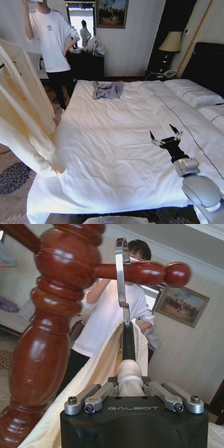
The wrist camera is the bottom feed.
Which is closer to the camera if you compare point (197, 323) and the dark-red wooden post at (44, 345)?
the dark-red wooden post at (44, 345)
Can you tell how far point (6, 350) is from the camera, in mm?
roughly 2795 millimeters
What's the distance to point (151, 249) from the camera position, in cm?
roughly 321.3 centimeters
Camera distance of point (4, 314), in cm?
roughly 304.8 centimeters
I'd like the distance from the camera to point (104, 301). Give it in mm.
roughly 1319 millimeters
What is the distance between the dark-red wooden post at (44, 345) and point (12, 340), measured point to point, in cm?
roughly 336.8 centimeters
